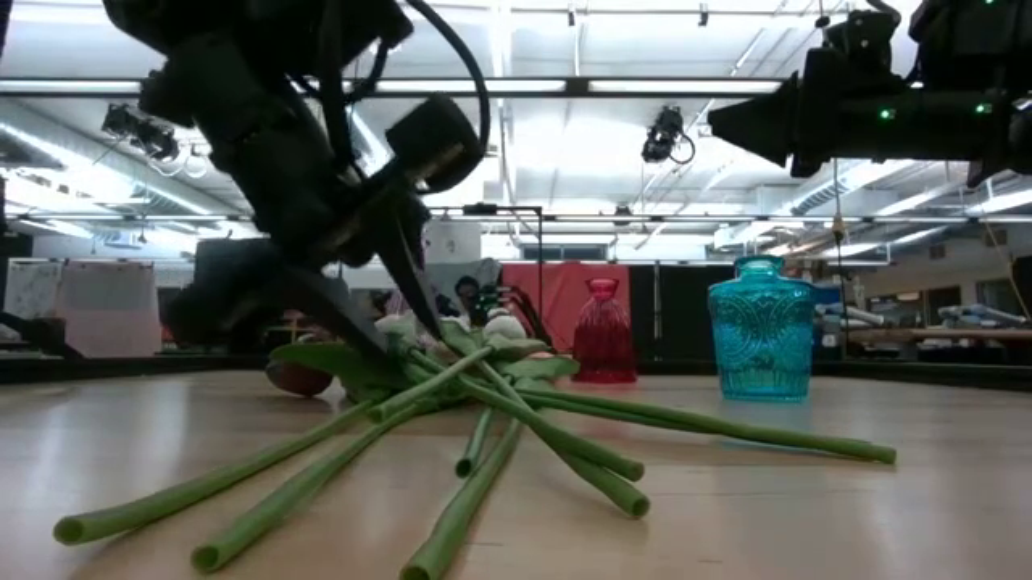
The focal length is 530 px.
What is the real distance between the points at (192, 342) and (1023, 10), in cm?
62.2
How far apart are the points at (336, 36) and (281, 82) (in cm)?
4.1
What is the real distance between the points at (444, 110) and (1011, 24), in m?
0.454
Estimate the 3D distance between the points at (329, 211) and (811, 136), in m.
0.344
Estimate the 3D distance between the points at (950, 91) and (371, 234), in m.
0.446
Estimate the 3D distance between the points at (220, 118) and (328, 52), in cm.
6.5
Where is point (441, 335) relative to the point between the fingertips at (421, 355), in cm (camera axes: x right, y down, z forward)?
1.1, -1.1, -0.6
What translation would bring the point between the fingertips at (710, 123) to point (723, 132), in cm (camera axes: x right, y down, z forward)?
1.7, 0.5, 1.3
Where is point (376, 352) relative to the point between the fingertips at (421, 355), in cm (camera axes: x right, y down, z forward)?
-2.2, -0.3, -0.7
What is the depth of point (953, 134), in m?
0.399
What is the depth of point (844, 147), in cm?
43.7
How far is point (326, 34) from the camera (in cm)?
27.2
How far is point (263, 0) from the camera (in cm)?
26.6
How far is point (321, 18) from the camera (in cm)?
26.7
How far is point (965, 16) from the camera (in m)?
0.402
